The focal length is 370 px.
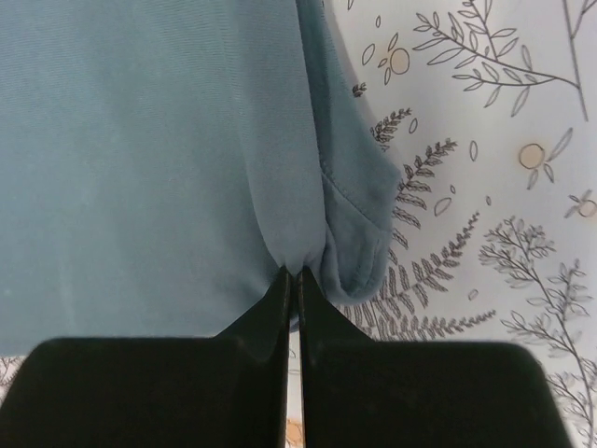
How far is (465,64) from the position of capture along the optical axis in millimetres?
120

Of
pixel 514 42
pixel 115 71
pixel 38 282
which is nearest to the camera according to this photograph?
pixel 514 42

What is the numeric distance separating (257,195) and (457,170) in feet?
0.24

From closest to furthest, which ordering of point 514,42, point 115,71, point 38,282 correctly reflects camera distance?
point 514,42 < point 115,71 < point 38,282

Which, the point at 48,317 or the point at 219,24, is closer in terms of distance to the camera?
the point at 219,24

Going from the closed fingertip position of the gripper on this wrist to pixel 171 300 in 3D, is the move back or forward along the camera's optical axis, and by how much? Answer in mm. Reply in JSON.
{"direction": "forward", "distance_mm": 28}

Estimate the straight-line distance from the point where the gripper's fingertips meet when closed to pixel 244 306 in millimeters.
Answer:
35

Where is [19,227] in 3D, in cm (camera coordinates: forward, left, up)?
(17.9, 13.8, 0.0)

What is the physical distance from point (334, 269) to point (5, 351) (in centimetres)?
20.2

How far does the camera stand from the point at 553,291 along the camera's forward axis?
14.0 cm

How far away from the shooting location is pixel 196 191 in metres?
0.15

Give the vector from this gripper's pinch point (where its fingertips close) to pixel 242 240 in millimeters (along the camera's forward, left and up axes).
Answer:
(8, 23, 14)

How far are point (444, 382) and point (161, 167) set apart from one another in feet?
0.48

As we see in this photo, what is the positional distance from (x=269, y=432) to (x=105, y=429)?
0.130ft

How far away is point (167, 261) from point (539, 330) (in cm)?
16.2

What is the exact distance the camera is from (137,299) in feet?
0.59

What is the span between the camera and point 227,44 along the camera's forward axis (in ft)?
0.41

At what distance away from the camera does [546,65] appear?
11.5 cm

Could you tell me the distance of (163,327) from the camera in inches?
7.26

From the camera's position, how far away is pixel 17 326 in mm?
201

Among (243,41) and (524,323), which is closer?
(243,41)

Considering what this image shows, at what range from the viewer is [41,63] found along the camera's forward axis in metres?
0.15

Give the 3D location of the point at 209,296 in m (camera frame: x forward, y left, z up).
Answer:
(0.172, 0.042, -0.032)

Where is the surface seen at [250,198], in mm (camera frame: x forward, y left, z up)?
(149, 20, 12)

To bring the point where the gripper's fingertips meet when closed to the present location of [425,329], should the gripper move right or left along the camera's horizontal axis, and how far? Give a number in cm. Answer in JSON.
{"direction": "right", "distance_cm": 5.6}

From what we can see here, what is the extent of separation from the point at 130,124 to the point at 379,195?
10.5 cm
